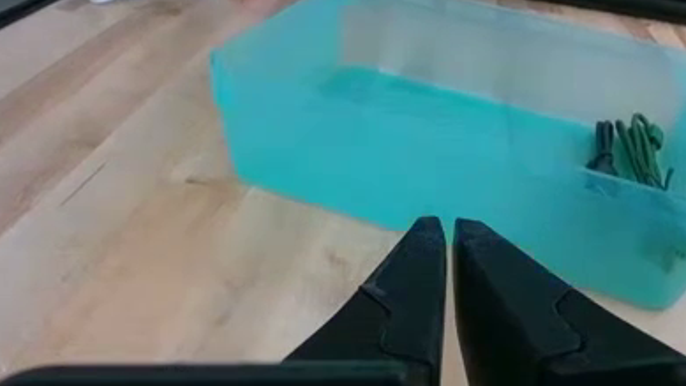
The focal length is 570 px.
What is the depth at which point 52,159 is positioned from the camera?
317 mm

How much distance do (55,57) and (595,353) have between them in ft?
1.409

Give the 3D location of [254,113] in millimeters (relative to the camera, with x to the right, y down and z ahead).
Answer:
(-41, -38, 278)

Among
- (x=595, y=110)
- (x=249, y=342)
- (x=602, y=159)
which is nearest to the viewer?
(x=249, y=342)

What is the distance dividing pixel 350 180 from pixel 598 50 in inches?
8.00

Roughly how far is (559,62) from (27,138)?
326mm

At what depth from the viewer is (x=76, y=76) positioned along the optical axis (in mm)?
389

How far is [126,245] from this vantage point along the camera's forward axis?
26.9 centimetres

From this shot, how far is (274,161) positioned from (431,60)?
6.73 inches

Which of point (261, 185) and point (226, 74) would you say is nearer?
point (226, 74)

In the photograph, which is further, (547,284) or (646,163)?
(646,163)

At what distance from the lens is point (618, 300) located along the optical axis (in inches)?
10.21

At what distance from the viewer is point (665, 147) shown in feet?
1.147

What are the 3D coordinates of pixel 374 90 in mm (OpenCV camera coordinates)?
(23, -73, 406)

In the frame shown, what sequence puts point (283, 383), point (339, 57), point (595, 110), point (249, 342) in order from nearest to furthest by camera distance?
point (283, 383) → point (249, 342) → point (595, 110) → point (339, 57)

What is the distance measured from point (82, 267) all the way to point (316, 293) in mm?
99

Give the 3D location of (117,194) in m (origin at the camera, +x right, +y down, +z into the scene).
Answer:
(-0.110, 0.000, 0.297)

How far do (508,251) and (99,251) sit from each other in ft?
0.722

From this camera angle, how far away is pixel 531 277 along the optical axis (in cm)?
7.9

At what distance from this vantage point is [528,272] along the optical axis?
0.080 m

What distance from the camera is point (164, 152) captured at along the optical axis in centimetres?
32.8

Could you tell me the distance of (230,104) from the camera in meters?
0.281

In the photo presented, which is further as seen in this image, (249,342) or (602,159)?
(602,159)
